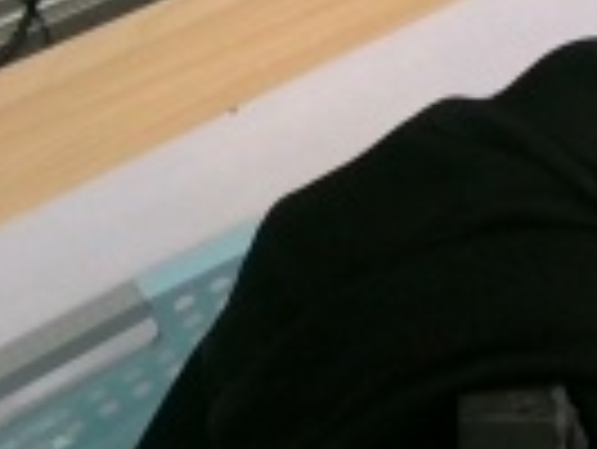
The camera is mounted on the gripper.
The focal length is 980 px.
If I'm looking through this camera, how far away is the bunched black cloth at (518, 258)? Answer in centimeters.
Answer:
about 9.5 centimeters
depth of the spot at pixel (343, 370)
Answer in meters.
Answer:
about 0.095 meters
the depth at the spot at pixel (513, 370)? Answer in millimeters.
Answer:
about 90 millimeters
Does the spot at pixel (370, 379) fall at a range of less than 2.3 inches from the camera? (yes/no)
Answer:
no
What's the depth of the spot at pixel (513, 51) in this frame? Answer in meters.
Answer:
about 0.534 meters
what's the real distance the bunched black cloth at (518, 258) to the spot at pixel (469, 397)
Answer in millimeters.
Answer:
about 15 millimeters
